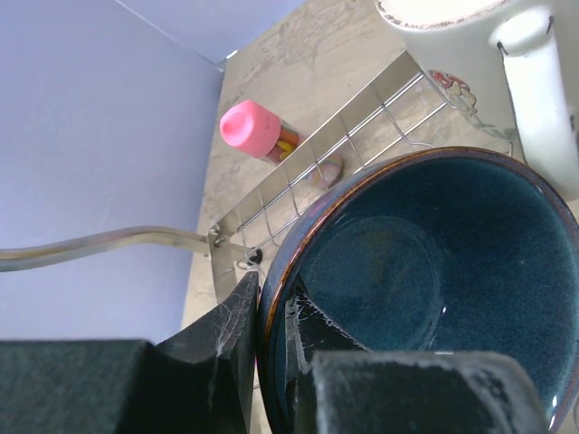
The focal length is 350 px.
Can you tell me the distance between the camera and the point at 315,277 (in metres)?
0.16

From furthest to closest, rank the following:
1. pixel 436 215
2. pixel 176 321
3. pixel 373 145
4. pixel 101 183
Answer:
pixel 176 321, pixel 101 183, pixel 373 145, pixel 436 215

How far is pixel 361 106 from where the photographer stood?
28.9cm

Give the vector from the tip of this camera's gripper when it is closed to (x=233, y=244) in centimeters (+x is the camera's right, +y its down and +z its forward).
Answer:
(-5.9, 0.3, 24.6)

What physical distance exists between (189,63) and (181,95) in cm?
7.1

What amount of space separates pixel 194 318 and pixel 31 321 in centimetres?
19.3

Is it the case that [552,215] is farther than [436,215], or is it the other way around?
[436,215]

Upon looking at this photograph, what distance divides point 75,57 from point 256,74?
263 mm

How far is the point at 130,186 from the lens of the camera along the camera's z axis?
53.5 centimetres

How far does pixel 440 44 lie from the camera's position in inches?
5.72

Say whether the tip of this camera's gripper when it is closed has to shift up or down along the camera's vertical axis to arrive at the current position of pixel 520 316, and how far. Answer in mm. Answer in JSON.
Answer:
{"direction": "down", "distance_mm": 21}

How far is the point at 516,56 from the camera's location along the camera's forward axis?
126 mm

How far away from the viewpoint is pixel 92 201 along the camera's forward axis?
0.49 meters

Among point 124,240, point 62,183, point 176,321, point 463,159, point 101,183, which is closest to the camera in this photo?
point 463,159

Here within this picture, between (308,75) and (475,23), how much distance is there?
1.136 ft

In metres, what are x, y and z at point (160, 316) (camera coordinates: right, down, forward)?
(-0.204, 0.148, 0.534)

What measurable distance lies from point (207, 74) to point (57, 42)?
25.0 cm

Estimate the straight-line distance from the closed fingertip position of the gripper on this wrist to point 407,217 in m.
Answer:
0.07

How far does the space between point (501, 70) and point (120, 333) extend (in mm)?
528

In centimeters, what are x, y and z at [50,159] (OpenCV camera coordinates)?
(-32.5, -8.1, 46.3)

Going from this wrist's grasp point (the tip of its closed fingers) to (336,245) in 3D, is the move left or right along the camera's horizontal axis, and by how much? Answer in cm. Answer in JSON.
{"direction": "right", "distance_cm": 2.8}

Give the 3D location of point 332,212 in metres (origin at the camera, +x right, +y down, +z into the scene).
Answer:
(0.012, -0.003, 0.110)

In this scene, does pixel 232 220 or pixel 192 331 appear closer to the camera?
pixel 192 331

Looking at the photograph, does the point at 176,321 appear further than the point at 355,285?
Yes

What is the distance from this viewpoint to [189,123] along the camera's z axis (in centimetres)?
62.8

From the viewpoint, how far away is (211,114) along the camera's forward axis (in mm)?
663

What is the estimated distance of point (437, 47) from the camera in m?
0.15
